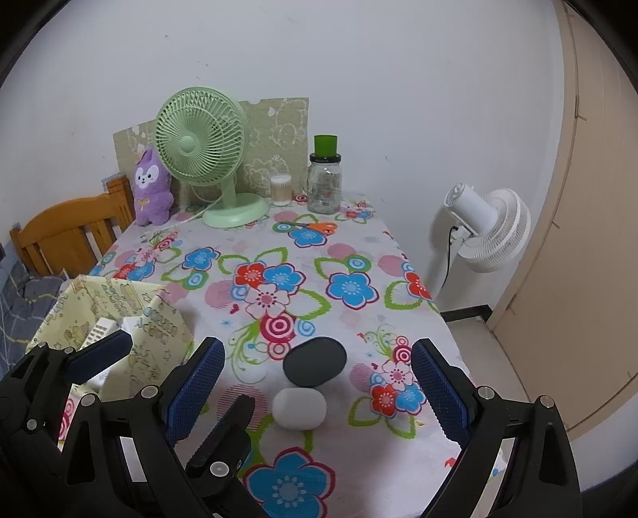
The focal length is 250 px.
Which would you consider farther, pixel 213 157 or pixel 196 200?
pixel 196 200

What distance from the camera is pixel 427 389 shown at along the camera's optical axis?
89 millimetres

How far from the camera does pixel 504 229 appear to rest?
0.514 meters

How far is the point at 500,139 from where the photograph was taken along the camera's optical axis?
57.6 centimetres

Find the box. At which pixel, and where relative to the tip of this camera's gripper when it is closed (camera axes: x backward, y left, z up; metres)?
(119,314), offset (-0.133, 0.282, -0.023)

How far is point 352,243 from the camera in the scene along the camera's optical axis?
1.559ft

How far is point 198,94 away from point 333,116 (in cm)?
35.8

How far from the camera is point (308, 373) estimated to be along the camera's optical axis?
0.247 metres

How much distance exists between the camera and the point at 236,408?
0.306 ft

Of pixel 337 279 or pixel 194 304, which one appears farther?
pixel 337 279

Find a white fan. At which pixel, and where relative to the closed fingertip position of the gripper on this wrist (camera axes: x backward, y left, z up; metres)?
[490,227], offset (-0.439, -0.498, 0.167)

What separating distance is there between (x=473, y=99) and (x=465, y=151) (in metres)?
0.189

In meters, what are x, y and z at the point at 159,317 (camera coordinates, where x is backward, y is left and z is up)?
(-0.217, 0.166, -0.047)

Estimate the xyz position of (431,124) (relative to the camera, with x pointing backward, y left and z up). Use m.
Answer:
(-0.566, -0.336, 0.434)

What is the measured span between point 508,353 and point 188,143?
62.33 inches

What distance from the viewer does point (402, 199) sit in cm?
72.1

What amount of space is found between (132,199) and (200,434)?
722 mm

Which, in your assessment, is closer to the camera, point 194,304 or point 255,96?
point 194,304

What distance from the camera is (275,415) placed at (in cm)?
20.8
